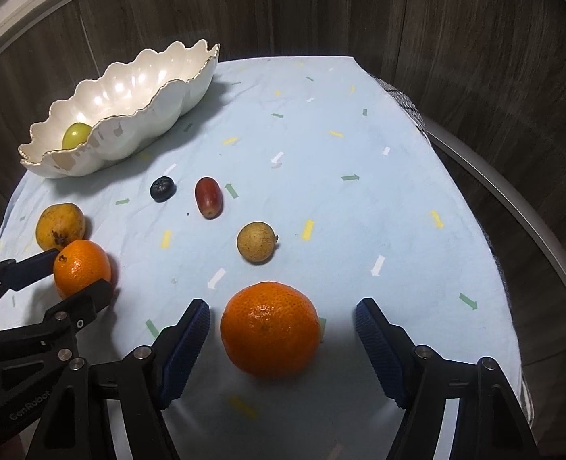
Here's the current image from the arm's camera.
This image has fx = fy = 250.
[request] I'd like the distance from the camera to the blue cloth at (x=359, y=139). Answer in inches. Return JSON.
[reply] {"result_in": 8.2}
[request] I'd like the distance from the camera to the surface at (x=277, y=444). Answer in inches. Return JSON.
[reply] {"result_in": 3.4}
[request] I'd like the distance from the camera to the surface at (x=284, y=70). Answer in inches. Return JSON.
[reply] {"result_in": 12.6}
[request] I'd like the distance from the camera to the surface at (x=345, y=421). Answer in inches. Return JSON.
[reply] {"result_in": 3.6}
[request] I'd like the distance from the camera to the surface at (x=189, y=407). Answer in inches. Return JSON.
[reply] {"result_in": 3.8}
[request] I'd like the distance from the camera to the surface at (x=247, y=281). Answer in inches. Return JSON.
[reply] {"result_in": 5.5}
